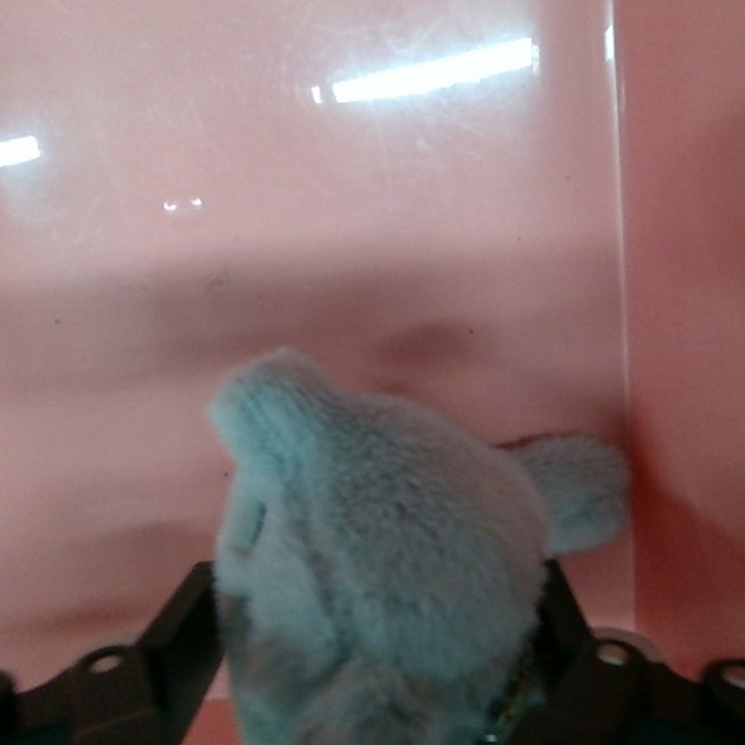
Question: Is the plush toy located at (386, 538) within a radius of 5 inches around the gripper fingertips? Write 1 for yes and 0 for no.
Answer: 1

